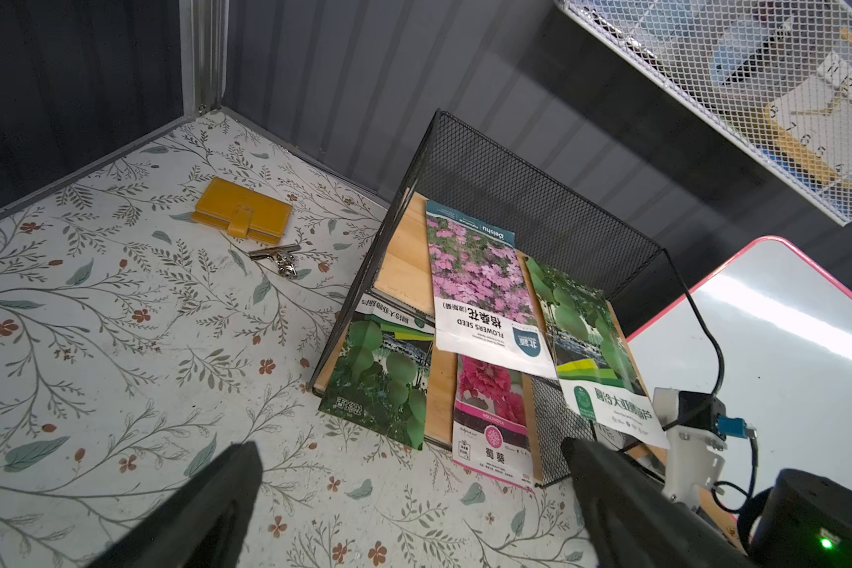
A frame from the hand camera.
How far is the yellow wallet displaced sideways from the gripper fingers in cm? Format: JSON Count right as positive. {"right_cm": -23.1}
